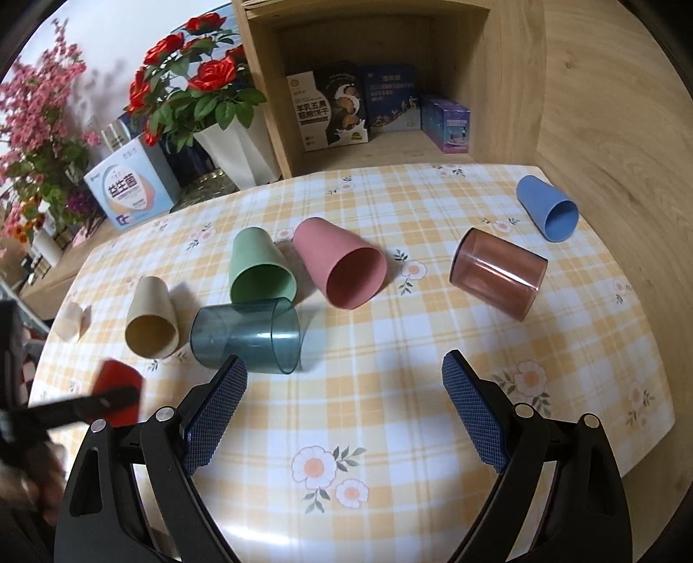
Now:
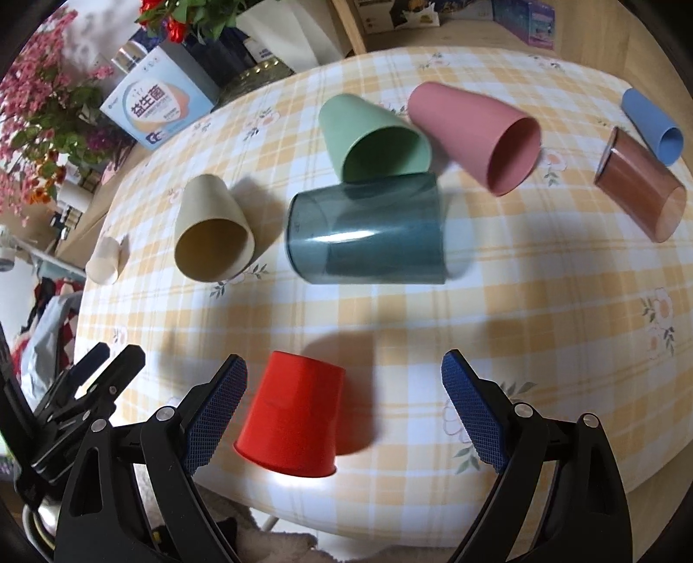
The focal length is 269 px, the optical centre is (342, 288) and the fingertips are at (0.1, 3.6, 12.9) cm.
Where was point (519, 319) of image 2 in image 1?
[353, 401]
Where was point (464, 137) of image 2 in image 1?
[318, 267]
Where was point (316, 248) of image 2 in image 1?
[211, 346]
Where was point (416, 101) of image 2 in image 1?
[298, 235]
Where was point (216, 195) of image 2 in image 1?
[158, 296]
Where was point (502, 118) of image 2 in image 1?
[338, 252]
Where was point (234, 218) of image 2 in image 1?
[168, 317]
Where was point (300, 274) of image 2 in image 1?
[200, 362]
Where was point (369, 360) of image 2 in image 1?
[242, 424]
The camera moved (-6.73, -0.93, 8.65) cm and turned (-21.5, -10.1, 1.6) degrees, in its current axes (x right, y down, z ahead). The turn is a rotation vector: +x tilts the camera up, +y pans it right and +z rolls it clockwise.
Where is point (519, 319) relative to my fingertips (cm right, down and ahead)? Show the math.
In image 1: (353, 401)
Lens distortion: too large to triangulate
Estimated depth ≈ 15.2 cm
Right of the camera ≈ 12.0 cm
Down from the camera ≈ 2.2 cm
From the fingertips = (right, down, depth) − fingertips = (12.0, 2.2, 15.2) − (0.1, 3.6, 12.9) = (11.9, -1.4, 2.3) cm
Between the fingers? no
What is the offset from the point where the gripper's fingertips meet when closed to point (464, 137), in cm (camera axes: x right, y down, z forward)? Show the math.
In image 1: (318, 267)
Lens distortion: too large to triangulate
Estimated depth ≈ 15.0 cm
Right of the camera ≈ 8.5 cm
Down from the camera ≈ -10.4 cm
From the fingertips = (right, down, depth) − fingertips = (8.5, -10.4, 15.0) − (0.1, 3.6, 12.9) = (8.4, -14.0, 2.1) cm
Between the fingers? no
